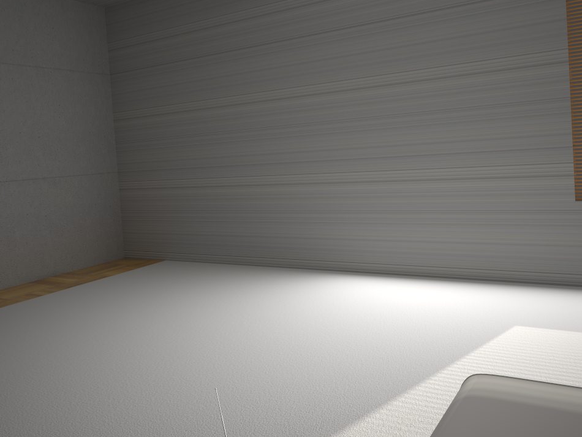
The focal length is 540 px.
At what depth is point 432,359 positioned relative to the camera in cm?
305

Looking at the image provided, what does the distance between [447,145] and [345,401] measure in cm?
270

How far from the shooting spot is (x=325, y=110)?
5167 mm

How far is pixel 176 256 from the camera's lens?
21.2 feet

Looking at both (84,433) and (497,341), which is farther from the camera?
(497,341)

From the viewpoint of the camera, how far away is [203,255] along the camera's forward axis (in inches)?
245

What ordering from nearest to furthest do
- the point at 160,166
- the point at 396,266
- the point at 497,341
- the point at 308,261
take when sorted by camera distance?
the point at 497,341 < the point at 396,266 < the point at 308,261 < the point at 160,166

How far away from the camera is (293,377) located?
2.95m

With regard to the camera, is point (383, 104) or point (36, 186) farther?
point (36, 186)

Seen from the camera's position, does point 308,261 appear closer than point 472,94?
No

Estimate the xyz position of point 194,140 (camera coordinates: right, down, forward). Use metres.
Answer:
(-1.09, -0.88, 6.07)

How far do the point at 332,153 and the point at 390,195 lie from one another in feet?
2.30

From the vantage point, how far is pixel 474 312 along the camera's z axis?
12.5ft

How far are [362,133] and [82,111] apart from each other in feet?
11.3

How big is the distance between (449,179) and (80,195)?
13.7ft

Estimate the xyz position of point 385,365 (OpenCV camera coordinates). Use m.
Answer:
(0.51, 0.79, 3.02)

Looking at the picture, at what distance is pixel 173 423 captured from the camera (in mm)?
2537

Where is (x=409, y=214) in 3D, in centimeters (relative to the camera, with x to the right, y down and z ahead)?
(106, -4, 488)

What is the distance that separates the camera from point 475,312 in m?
3.80

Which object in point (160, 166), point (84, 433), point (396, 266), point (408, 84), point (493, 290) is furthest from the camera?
point (160, 166)

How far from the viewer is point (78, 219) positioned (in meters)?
6.32

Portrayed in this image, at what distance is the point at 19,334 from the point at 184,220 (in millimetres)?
2536

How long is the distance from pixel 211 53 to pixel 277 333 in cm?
341
